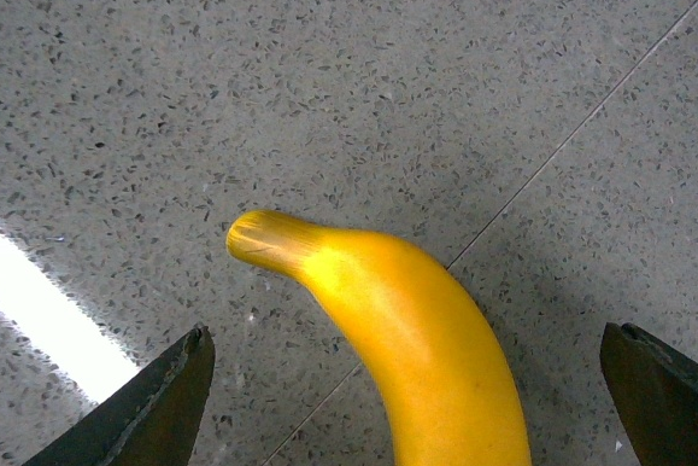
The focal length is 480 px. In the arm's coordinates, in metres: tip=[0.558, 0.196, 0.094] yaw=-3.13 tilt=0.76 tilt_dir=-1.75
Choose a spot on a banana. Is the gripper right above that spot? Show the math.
Banana: at (423, 341)
Spot straight below the gripper: (357, 336)
Offset right in the image ≈ 0.017 m
Offset up in the image ≈ -0.001 m
Image right, in the arm's axes = (cos(yaw), sin(yaw)) = (cos(-3.13), sin(-3.13)) = (-1.000, -0.012)
Image up, in the arm's axes = (-sin(yaw), cos(yaw)) = (0.012, -1.000)
Move = offset right × image right + offset up × image up = 0.017 × (-1.000, -0.012) + (-0.001) × (0.012, -1.000) = (-0.017, 0.001) m
New position = tip + move = (0.558, 0.196) + (-0.017, 0.001) = (0.541, 0.197) m
Distance to move = √((-0.017)² + 0.001²) = 0.017 m
Lined up (within 0.02 m)? 0.017 < 0.02, so yes
